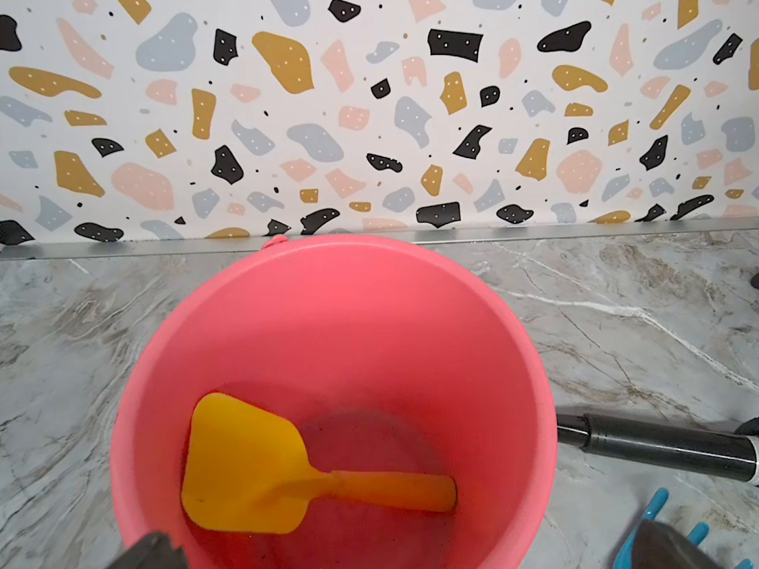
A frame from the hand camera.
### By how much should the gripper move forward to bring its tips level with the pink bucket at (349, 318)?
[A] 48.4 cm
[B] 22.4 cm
[B]

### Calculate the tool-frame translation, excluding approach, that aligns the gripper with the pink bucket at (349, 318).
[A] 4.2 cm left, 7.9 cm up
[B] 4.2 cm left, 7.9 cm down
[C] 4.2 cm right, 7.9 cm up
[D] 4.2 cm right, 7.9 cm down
[B]

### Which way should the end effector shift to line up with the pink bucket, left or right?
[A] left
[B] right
[A]

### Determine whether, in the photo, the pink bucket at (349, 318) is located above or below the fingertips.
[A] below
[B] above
[B]

